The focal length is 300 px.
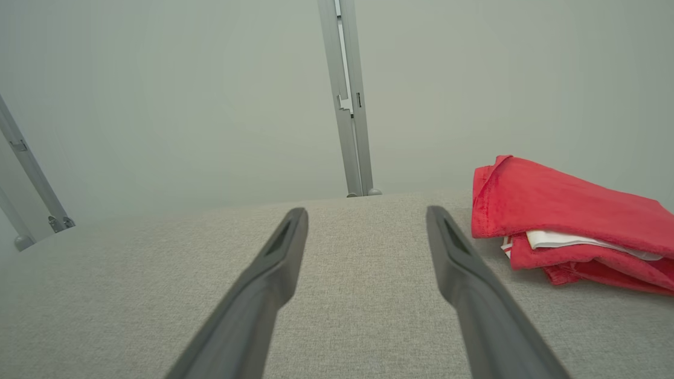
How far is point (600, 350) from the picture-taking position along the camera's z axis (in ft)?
0.686

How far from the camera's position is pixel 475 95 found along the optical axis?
57.9 centimetres

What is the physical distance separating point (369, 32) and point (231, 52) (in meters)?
0.297

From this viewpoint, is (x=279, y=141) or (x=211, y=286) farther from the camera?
(x=279, y=141)

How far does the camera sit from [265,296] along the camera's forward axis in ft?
0.250

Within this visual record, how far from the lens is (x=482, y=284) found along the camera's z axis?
7.2 centimetres

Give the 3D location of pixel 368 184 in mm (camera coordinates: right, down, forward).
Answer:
(76, -12, 710)

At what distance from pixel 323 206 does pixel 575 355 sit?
0.362 metres

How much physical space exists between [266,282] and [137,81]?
0.834m

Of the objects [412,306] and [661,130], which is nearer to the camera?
[412,306]

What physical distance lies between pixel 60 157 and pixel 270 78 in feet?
2.311

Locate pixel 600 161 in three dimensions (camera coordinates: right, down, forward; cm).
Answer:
(54.8, -5.9, 57.2)

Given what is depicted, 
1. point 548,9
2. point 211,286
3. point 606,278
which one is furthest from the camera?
point 548,9

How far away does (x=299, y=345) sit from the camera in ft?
0.828

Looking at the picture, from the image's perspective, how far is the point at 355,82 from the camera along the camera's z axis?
62.0cm

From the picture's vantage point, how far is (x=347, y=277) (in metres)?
0.318

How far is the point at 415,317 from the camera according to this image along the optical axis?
0.860ft

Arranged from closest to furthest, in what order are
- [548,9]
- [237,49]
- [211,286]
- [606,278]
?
[606,278] < [211,286] < [548,9] < [237,49]

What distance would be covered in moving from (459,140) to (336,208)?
0.330m

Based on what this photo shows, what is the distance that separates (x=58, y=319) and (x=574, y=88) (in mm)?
866

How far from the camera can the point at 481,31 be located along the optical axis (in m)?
0.532

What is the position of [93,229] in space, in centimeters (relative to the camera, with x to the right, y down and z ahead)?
(-45.0, 7.3, 56.3)

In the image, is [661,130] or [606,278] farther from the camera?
[661,130]
